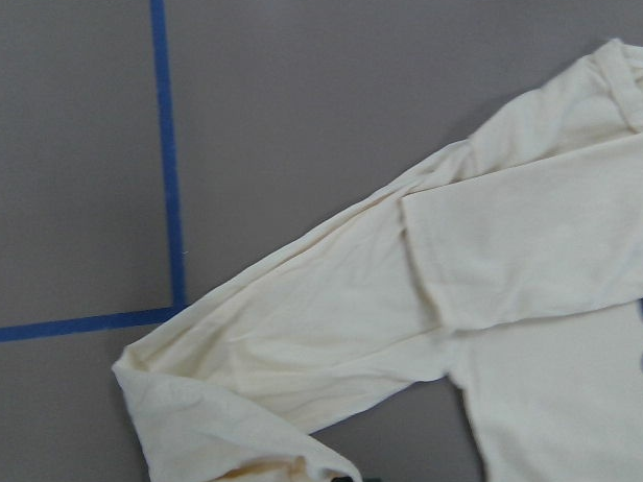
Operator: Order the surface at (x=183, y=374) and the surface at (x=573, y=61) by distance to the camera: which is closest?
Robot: the surface at (x=183, y=374)
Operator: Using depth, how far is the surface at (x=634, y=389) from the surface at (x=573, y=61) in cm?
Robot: 23.2 cm
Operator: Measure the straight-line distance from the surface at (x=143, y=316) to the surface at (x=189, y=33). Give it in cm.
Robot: 20.3 cm
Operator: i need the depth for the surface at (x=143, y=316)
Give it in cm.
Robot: 32.9 cm
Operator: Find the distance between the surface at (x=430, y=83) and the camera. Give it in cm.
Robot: 34.6 cm
